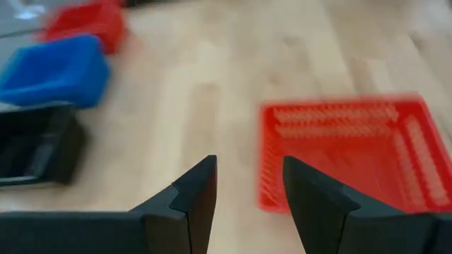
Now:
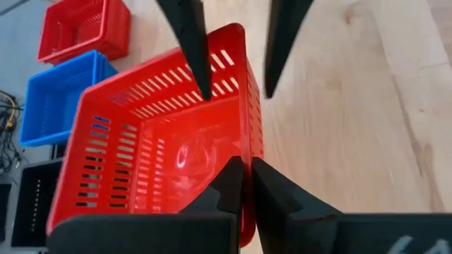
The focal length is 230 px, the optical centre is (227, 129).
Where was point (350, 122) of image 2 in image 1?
hidden
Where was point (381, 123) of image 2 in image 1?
hidden
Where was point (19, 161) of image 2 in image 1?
out of view
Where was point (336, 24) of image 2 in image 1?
[281, 49]
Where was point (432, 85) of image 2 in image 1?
[338, 87]
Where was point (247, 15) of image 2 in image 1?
[221, 39]
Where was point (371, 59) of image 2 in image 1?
[301, 70]
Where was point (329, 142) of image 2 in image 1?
hidden
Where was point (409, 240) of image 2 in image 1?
on the gripper
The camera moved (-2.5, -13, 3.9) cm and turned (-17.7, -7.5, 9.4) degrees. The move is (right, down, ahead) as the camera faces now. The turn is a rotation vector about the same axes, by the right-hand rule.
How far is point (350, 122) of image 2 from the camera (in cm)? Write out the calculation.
Match in image 1: hidden, so can't triangulate
Depth by eye ≈ 23.6 cm
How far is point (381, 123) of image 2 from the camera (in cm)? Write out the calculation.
Match in image 1: hidden, so can't triangulate
Depth by eye ≈ 22.5 cm
